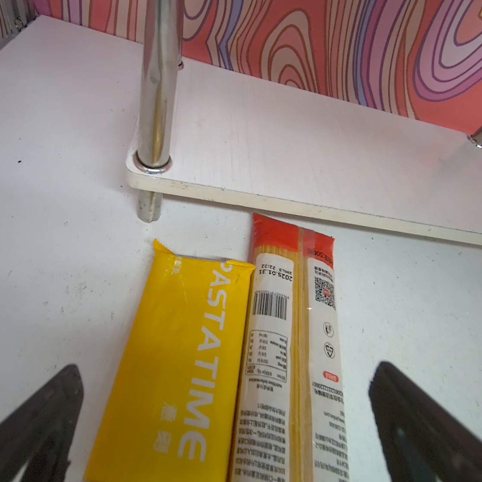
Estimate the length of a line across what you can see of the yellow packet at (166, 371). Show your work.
Real size ≈ 8.0 cm
Edges: (121, 360), (236, 389)
Size in the image = sqrt((236 - 121)^2 + (389 - 360)^2) = 119 px
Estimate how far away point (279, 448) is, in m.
0.173
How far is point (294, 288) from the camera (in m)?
0.247
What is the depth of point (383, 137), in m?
0.368
